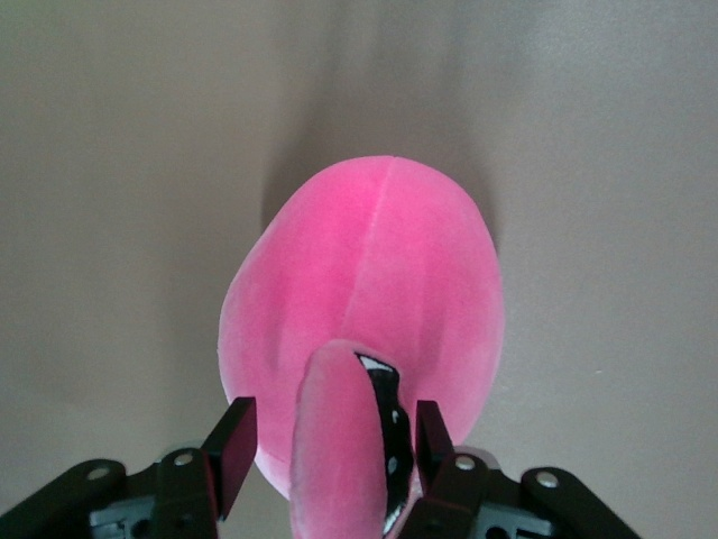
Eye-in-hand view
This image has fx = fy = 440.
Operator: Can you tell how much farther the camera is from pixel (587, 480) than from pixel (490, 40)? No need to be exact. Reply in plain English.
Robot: 7 centimetres.
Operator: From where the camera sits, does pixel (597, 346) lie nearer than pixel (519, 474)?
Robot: yes
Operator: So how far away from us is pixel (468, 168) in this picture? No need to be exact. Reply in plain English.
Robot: I'd estimate 24 centimetres.
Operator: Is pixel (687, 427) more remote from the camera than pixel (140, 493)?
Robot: yes
